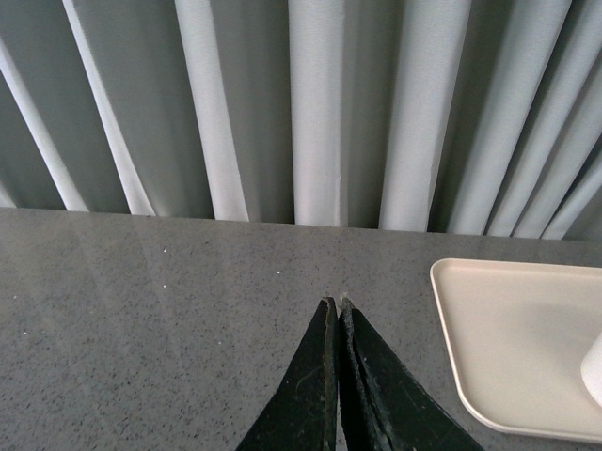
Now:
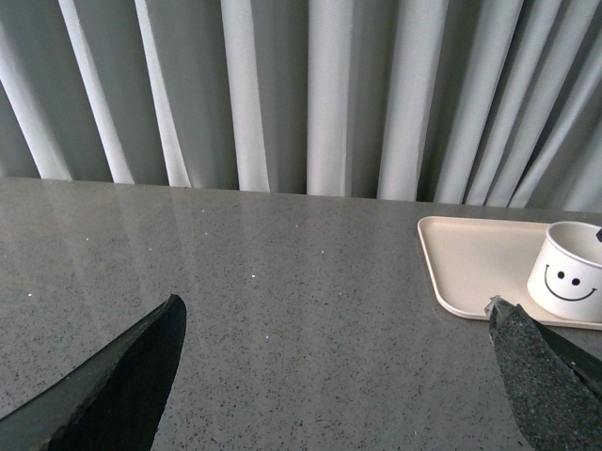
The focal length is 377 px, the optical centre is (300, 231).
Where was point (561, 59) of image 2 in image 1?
out of view
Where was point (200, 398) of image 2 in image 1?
out of view
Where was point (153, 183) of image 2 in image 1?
[111, 211]
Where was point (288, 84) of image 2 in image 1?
[265, 92]
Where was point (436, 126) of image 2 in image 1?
[453, 142]
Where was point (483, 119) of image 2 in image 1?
[514, 136]
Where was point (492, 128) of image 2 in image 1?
[526, 146]
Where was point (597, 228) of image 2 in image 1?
out of view
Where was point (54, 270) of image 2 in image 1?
out of view
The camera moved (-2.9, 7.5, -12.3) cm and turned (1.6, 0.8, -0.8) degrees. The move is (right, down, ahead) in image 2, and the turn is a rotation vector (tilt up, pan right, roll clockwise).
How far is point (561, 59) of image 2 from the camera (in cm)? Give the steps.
In image 1: out of view, so can't triangulate
Estimated depth ~ 51.4 cm
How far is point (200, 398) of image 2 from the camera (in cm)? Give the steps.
In image 1: out of view, so can't triangulate
Estimated depth ~ 33.5 cm
